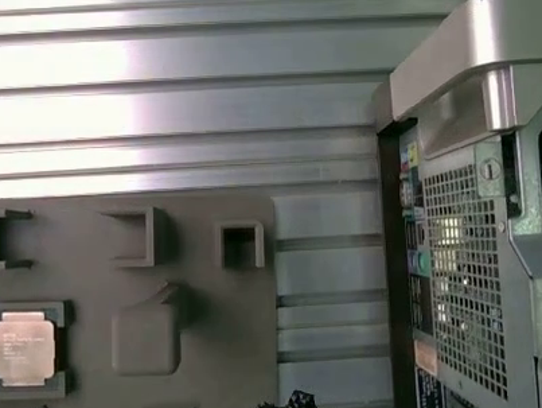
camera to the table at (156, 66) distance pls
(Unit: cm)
38.4 cm.
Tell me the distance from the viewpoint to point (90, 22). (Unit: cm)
38.3 cm.
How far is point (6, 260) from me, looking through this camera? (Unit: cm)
32.8 cm.
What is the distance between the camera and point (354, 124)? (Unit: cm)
39.1 cm.
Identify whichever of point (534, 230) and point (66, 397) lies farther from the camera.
Point (66, 397).
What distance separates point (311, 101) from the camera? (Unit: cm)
39.0 cm.
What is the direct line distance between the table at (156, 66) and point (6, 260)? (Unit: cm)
16.9 cm.
